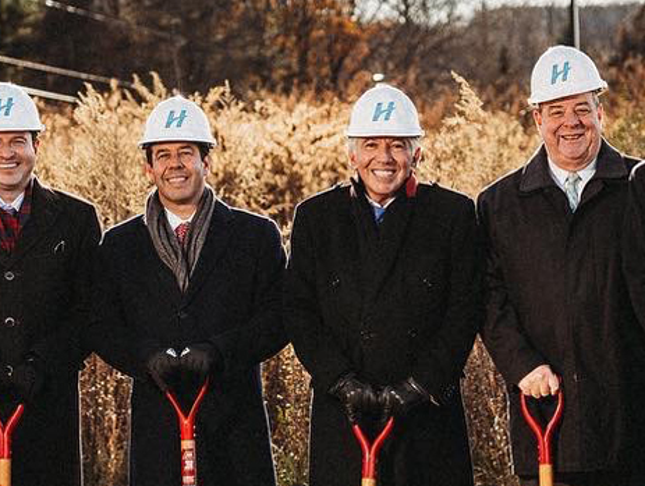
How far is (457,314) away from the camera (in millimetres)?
4655

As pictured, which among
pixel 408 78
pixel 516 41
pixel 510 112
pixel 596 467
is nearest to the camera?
pixel 596 467

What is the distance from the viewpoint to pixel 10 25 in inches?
1402

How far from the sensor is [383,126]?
4612 millimetres

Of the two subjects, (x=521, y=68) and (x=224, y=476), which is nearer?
(x=224, y=476)

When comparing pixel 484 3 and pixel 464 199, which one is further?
pixel 484 3

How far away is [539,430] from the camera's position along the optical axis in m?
4.52

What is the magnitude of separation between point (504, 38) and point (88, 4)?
487 inches

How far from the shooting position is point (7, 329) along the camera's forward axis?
4.85 meters

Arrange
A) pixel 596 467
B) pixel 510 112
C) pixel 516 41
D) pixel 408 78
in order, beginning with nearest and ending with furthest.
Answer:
pixel 596 467, pixel 510 112, pixel 408 78, pixel 516 41

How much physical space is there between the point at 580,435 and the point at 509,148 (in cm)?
495

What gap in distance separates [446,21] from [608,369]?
112 ft

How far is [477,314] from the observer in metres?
4.69

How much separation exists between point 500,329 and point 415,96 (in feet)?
79.1

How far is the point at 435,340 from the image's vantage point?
15.2 feet

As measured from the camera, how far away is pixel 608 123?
41.1 ft

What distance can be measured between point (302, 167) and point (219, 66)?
94.5 feet

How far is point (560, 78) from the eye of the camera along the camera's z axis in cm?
457

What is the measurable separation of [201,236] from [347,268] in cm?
50

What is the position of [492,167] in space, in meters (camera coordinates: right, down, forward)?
(1.04, -0.46, 8.76)

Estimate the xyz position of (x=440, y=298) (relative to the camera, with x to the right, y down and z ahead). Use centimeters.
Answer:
(39, 18, 468)

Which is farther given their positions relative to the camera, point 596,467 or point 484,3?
point 484,3

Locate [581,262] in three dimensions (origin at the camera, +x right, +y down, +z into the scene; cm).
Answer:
(83, 6, 456)
